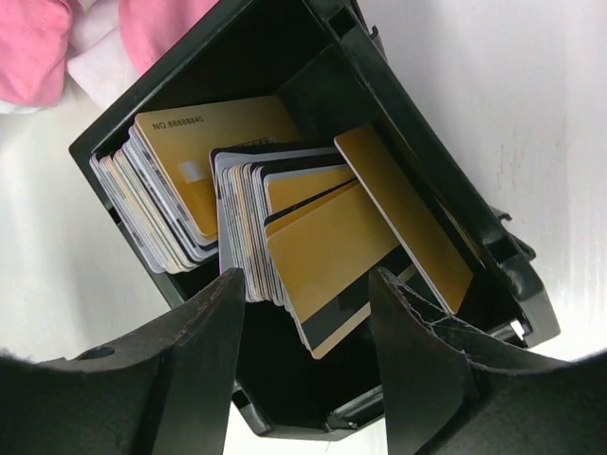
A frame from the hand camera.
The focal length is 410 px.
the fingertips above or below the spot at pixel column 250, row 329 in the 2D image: above
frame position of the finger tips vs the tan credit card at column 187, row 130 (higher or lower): lower
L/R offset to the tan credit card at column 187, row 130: 5 cm left
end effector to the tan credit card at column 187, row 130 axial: 5 cm
